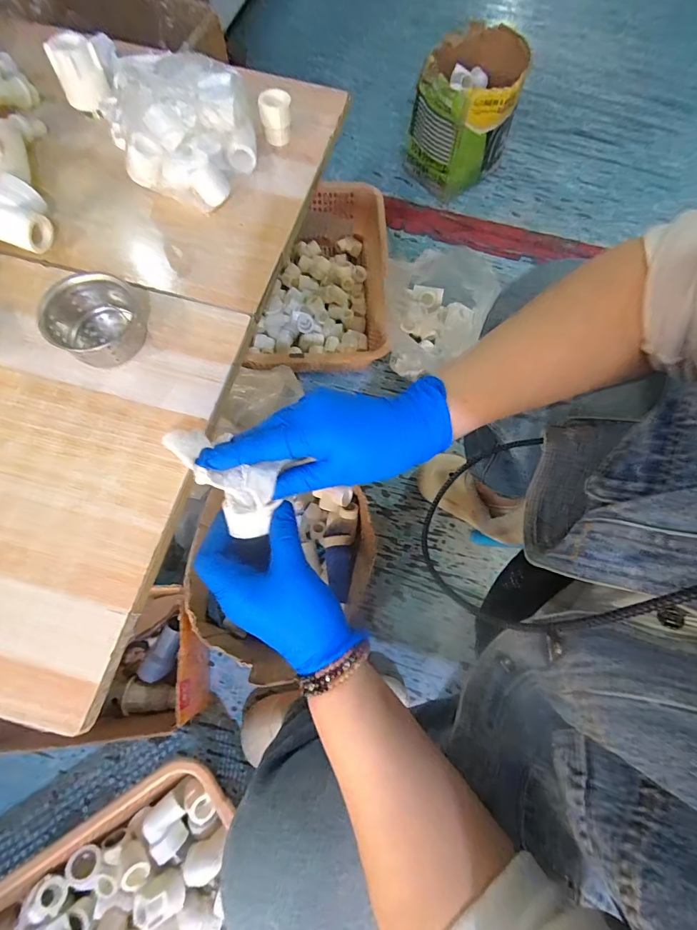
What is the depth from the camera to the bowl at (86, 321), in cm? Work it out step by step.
Edge pixels: (36, 321), (148, 321)
Real size across the line of sight ≈ 9.4 cm
Apparent size = 148 − 36 = 112 px
Focal length ≈ 430 px
Distance from the camera = focal length × real size ÷ apparent size = 430 × 9.4 ÷ 112 = 36.1 cm
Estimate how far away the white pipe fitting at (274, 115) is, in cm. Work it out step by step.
Edge pixels: (274, 88), (274, 147)
Real size across the line of sight ≈ 6.3 cm
Apparent size = 147 − 88 = 59 px
Distance from the camera = focal length × real size ÷ apparent size = 430 × 6.3 ÷ 59 = 45.9 cm
